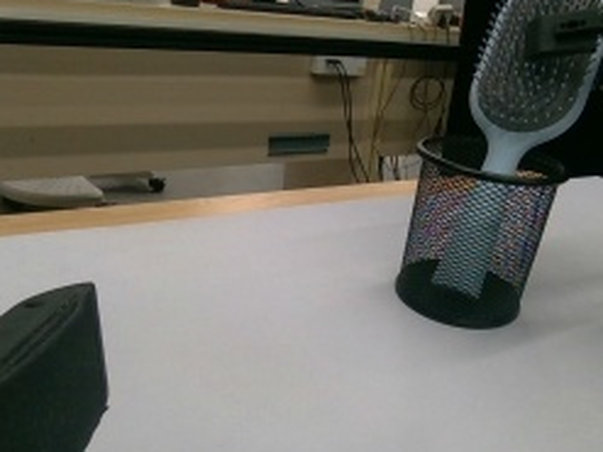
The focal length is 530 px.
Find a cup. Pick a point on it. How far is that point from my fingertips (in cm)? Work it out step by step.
Where the fingertips would meet: pixel (346, 303), depth ≈ 11.4 cm
Cup: pixel (482, 211), depth ≈ 29.1 cm
Ahead = object depth − fingertip depth = 29.1 − 11.4 = 17.7 cm
Right of the fingertips ≈ 9.0 cm
Down from the fingertips ≈ -3.9 cm
Straight-line distance = √(ahead² + right² + down²) = √(17.7² + 9.0² + (-3.9)²) = 20.2 cm
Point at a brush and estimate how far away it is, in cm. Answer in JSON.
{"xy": [528, 91], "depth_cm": 32.2}
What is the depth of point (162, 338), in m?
0.288
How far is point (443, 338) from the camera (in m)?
0.311
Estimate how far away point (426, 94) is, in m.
1.739
